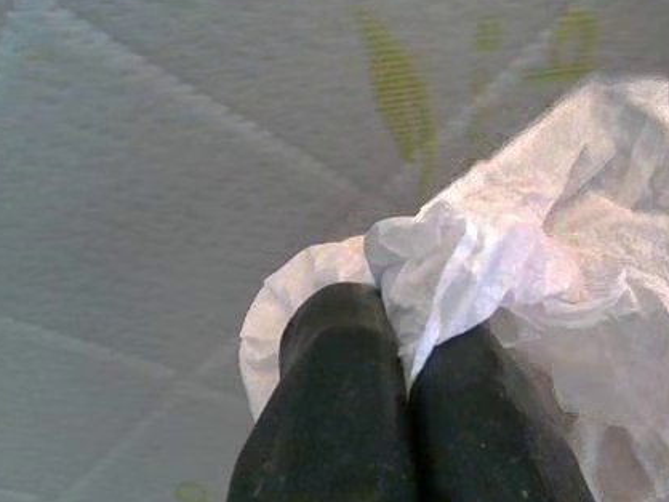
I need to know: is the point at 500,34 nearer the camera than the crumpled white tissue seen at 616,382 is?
No.

